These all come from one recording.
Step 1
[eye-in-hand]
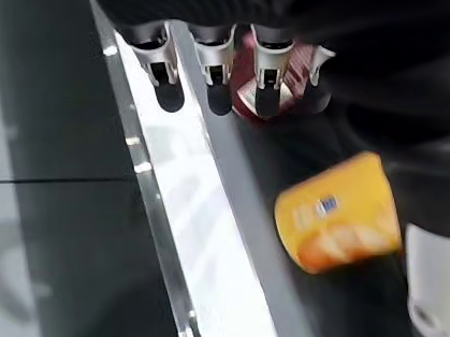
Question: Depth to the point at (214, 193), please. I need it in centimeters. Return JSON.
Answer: {"result_cm": 18}

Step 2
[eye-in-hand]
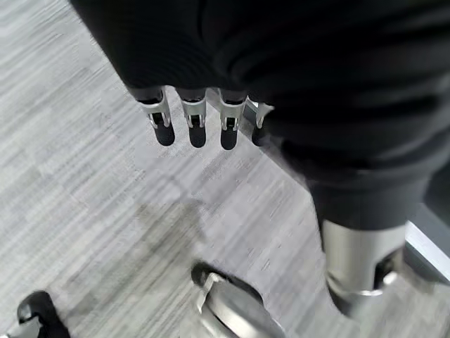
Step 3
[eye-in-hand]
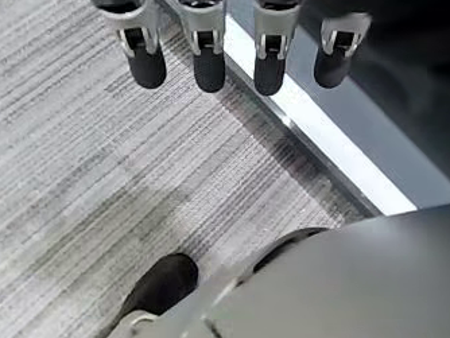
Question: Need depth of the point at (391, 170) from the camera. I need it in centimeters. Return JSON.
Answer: {"result_cm": 50}

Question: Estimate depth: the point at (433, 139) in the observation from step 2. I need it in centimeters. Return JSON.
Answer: {"result_cm": 4}

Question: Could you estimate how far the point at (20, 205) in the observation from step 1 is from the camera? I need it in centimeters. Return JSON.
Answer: {"result_cm": 47}

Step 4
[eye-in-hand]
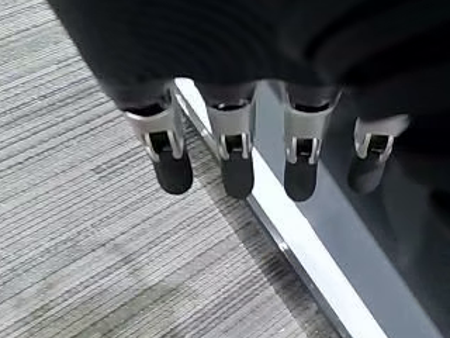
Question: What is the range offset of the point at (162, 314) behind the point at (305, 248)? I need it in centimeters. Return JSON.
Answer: {"result_cm": 9}

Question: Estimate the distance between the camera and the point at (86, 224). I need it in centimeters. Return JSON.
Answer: {"result_cm": 61}

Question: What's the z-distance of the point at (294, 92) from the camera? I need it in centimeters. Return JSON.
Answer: {"result_cm": 12}

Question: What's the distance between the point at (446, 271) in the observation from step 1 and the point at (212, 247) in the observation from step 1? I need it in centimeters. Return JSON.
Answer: {"result_cm": 13}

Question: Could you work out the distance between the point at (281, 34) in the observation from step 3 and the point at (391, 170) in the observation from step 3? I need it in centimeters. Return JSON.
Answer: {"result_cm": 41}

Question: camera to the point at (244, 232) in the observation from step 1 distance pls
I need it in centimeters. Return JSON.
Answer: {"result_cm": 21}

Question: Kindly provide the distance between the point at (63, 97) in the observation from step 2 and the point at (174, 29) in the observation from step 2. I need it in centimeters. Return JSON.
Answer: {"result_cm": 70}

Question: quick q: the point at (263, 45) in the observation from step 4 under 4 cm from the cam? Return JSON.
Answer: {"result": false}

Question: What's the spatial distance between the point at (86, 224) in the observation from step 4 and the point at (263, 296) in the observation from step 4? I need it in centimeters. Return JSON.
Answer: {"result_cm": 26}

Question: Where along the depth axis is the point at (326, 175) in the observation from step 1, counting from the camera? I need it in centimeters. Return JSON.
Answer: {"result_cm": 19}

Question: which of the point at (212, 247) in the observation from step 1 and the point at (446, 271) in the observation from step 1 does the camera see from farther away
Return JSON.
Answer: {"result": "point at (212, 247) in the observation from step 1"}

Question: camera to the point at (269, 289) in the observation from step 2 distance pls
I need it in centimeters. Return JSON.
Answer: {"result_cm": 57}

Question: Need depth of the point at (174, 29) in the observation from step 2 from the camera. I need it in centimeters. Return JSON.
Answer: {"result_cm": 6}

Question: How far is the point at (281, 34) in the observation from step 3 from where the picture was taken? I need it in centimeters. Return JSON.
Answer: {"result_cm": 14}

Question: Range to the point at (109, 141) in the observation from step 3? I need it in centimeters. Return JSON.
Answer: {"result_cm": 61}

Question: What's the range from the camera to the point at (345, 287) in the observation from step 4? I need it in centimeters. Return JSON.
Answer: {"result_cm": 48}

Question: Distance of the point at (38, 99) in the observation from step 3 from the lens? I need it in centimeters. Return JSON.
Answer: {"result_cm": 60}

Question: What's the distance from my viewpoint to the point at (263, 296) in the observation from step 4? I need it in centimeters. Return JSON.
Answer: {"result_cm": 61}

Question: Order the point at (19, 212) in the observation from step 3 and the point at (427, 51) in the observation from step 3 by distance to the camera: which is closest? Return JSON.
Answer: {"result": "point at (427, 51) in the observation from step 3"}

